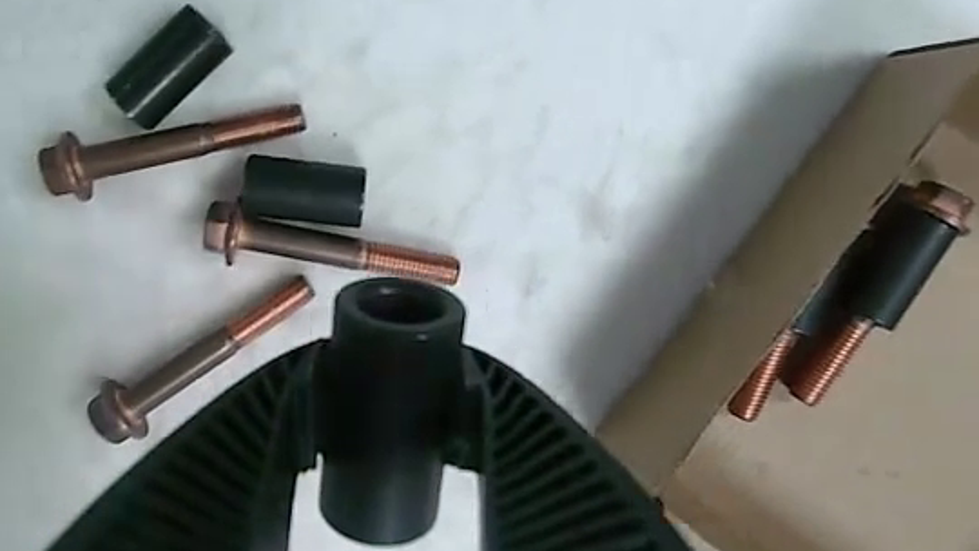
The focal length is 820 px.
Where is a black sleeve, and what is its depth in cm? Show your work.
Position in the image: (396, 425)
Edge pixels: (397, 278), (397, 544)
Apparent size = 544 - 278 = 266 px
Actual size ~ 4.2 cm
Distance = focal length * actual size / apparent size = 820 * 4.2 / 266 = 12.9 cm
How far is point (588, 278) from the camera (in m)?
0.247
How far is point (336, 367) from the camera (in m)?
0.122
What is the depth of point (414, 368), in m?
0.117
